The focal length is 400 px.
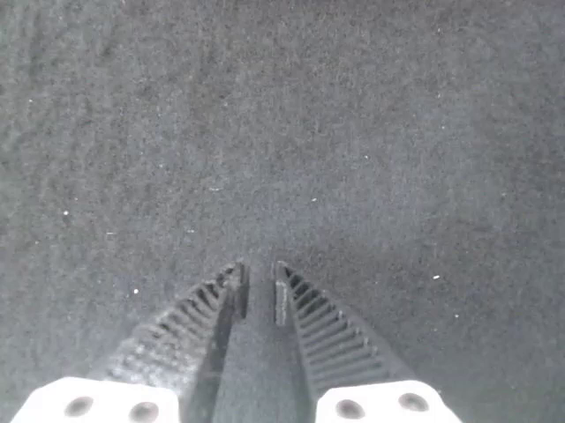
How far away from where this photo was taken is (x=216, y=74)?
0.151 metres

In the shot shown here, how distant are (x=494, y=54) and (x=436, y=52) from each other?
2.0 cm

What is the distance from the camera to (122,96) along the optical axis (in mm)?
154

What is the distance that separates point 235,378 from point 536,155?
0.134m

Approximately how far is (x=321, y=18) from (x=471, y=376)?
0.140 meters

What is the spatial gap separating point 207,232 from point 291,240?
3.2cm

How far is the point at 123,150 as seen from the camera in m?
0.153

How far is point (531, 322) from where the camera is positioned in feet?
0.461

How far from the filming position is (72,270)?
154mm

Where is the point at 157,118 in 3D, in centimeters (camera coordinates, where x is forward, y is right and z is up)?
(15.2, -4.5, 3.4)

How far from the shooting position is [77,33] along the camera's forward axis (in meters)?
0.156

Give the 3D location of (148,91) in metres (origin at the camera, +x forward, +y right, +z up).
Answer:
(0.153, -0.049, 0.044)

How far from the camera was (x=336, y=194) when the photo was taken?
146 millimetres

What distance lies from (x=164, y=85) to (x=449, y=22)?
107 millimetres

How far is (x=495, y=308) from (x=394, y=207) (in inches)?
1.96

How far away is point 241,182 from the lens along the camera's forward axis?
0.491 ft

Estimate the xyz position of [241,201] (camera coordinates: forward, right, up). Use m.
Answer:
(0.150, -0.013, 0.002)

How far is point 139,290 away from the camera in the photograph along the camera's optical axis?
152mm
